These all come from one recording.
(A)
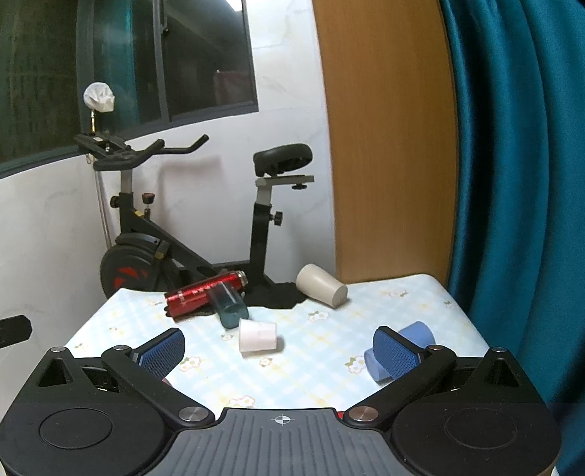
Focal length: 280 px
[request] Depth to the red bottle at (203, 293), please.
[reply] Estimated at 0.642 metres.
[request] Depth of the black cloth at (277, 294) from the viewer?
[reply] It's about 0.685 metres away.
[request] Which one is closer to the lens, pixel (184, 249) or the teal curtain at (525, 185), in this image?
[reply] Looks like the teal curtain at (525, 185).
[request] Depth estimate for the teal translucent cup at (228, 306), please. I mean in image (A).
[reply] That's 0.571 metres.
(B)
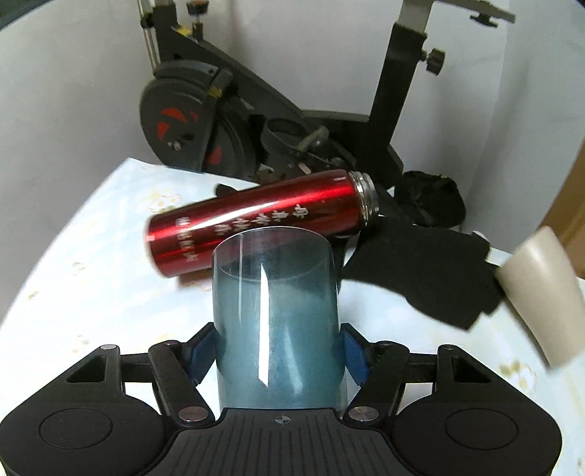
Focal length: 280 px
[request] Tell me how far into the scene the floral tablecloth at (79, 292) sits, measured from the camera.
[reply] Around 0.281 metres.
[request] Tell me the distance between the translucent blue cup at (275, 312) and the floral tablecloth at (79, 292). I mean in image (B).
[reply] It's about 0.309 metres.
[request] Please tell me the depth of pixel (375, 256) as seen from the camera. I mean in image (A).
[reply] Pixel (375, 256) sits about 0.721 metres away.
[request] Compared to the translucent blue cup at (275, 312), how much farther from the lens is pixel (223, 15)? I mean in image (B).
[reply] About 0.663 metres.
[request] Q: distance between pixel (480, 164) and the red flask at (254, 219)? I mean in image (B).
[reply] The distance is about 0.904 metres.
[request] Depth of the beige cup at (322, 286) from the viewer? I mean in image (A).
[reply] The depth is 0.626 metres.
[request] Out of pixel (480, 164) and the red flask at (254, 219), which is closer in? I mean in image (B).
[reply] The red flask at (254, 219), by the look of it.
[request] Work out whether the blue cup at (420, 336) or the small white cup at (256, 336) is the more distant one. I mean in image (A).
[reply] The small white cup, by depth.
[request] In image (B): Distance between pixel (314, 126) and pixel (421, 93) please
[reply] That's roughly 0.454 metres.
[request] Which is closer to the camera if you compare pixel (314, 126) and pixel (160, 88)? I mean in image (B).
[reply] Looks like pixel (314, 126).
